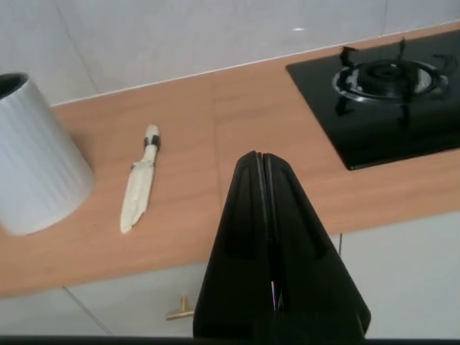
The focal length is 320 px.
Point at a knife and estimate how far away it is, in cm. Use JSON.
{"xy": [140, 182], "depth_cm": 47.8}
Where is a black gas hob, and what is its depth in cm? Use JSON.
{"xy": [414, 86], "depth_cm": 55.1}
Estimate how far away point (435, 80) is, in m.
0.559
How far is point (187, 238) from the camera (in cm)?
39.2
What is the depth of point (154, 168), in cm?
51.8
